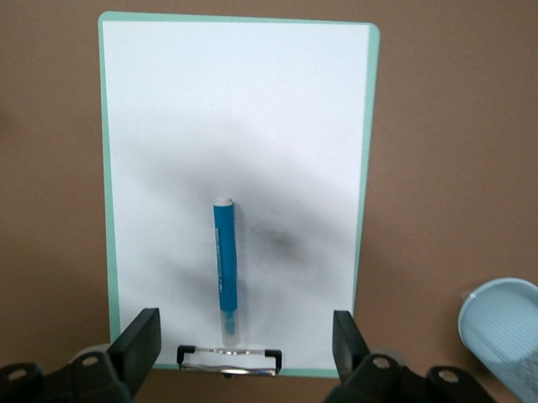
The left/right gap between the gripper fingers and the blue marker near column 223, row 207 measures 2.7 cm to the left.
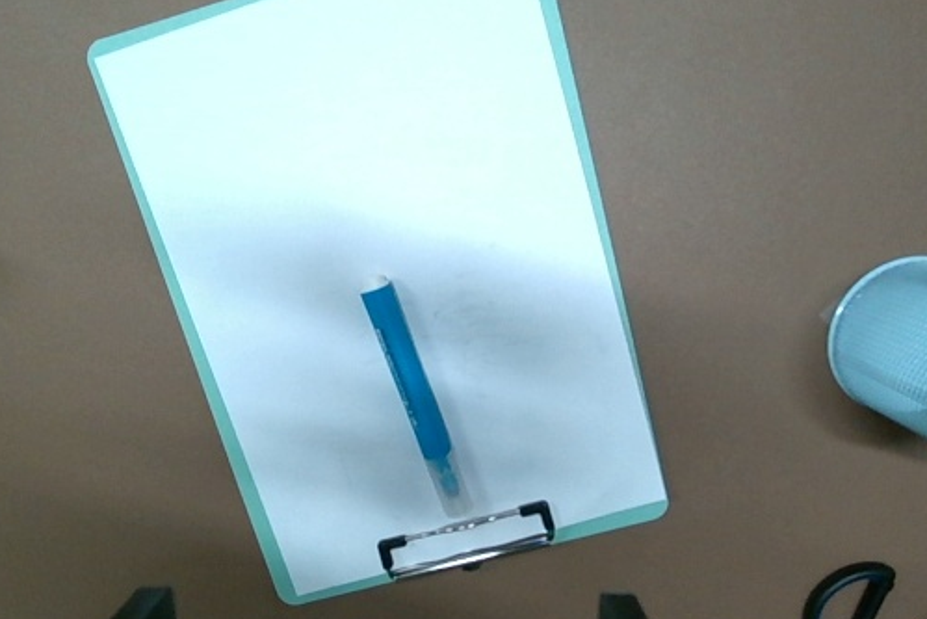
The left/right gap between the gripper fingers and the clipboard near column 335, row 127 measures 3.9 cm to the left.
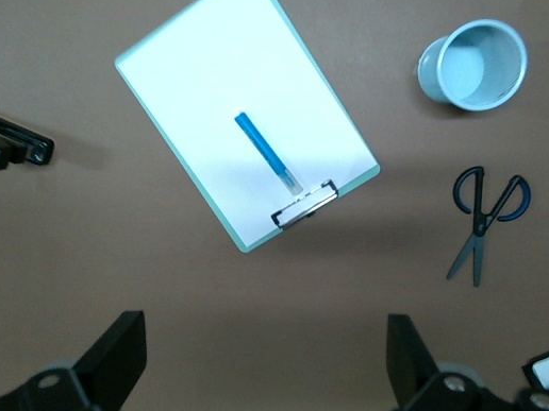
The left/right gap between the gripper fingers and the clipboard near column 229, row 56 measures 7.3 cm to the left.
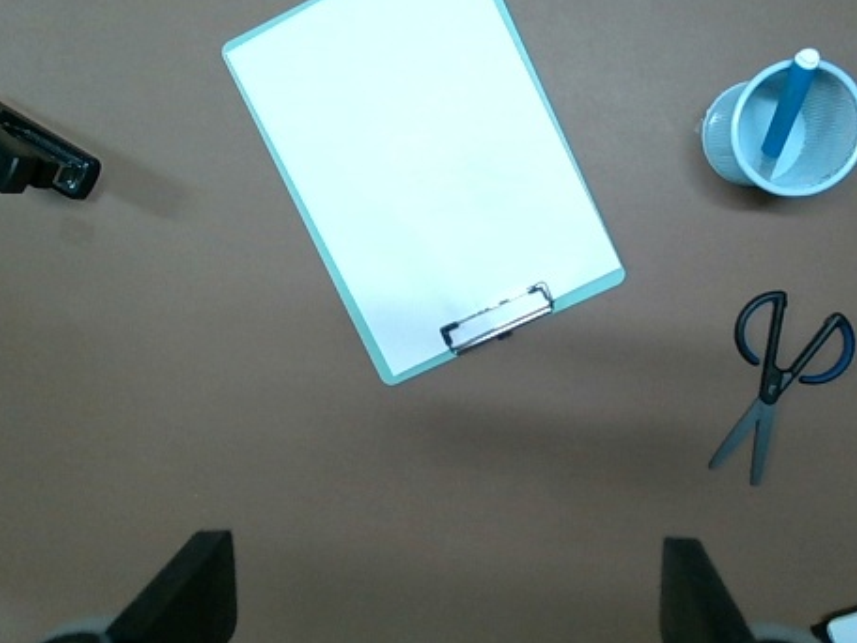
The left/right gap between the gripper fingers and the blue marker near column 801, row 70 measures 20.3 cm to the right.
